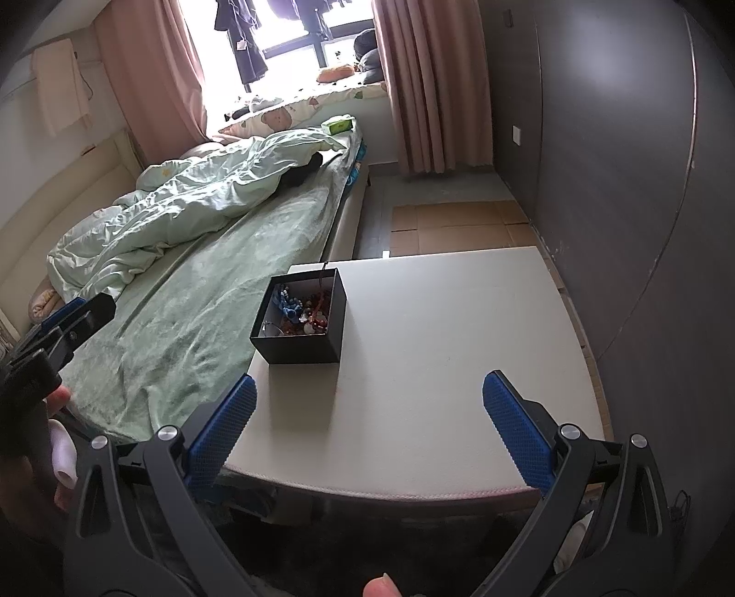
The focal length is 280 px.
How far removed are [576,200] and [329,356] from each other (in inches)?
36.44

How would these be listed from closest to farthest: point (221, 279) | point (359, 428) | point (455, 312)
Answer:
point (359, 428) → point (455, 312) → point (221, 279)

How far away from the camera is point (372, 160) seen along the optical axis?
5.788ft

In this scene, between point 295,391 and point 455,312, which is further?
point 455,312

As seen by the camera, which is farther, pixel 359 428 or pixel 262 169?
pixel 262 169

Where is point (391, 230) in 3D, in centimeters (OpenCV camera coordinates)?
(11.2, -31.6, 135.6)

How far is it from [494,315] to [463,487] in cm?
22.5

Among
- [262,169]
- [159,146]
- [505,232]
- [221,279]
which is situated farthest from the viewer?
[159,146]

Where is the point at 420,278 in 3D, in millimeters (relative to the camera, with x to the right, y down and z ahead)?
(81, -25, 434)

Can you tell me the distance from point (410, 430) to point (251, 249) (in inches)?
20.75

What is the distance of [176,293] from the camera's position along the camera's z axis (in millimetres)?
553

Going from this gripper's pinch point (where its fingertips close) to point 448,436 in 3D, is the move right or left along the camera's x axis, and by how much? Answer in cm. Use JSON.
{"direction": "right", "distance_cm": 8.2}

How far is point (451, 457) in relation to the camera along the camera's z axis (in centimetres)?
24.2

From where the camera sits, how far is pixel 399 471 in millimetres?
243

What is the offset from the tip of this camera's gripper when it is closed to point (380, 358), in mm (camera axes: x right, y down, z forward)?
(14, 44, 219)

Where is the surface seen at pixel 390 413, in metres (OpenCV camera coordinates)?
(0.025, 0.132, 0.294)

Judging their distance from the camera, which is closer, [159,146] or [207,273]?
[207,273]

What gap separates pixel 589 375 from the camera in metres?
0.25

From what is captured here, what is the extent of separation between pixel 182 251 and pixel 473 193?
4.778 feet

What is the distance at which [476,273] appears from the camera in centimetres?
41.6

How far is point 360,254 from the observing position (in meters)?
1.28

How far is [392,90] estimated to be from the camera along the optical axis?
4.229ft

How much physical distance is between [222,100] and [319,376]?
276.9 centimetres

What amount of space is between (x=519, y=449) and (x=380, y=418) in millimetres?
239

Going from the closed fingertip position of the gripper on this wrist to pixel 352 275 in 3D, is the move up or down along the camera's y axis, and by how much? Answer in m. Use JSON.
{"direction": "up", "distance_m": 0.069}

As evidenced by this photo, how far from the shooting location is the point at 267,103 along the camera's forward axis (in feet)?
5.62

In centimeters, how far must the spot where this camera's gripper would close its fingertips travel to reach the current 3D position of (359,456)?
18.9
